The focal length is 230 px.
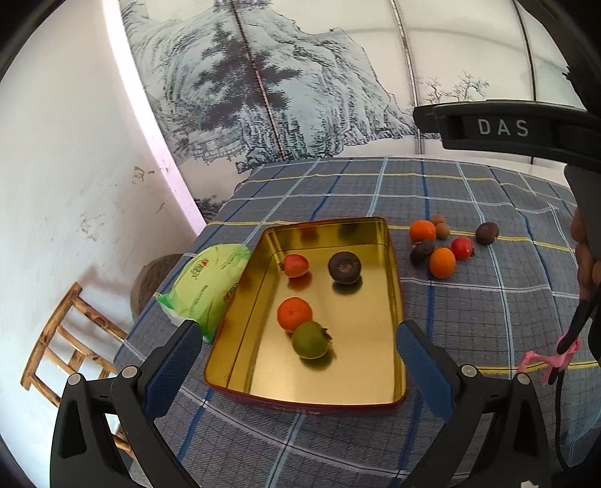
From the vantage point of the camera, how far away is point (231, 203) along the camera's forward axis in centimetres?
58.3

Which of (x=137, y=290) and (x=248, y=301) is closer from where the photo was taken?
(x=248, y=301)

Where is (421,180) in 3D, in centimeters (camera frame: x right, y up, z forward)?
(27.4, 16.8, 44.9)

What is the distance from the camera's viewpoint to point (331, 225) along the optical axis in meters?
0.319

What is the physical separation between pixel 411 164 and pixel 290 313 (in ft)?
1.684

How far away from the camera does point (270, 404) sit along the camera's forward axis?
0.165 m

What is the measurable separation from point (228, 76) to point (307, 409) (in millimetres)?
894

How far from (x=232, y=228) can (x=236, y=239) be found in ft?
0.168

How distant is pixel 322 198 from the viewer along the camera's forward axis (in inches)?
18.66

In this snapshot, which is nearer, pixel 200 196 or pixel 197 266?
pixel 197 266

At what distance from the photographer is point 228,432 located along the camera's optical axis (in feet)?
0.568

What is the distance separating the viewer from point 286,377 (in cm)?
21.3

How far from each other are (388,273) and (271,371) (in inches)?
7.16

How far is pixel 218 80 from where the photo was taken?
604mm

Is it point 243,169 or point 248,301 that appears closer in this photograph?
point 248,301

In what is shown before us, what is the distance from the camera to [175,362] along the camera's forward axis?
7.8 cm

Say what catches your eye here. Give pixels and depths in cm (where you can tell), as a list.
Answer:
- plaid tablecloth (488, 300): 20.5 cm
- gold tin (391, 263)

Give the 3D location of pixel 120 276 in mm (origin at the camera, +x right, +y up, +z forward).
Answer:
(-711, -84, 715)
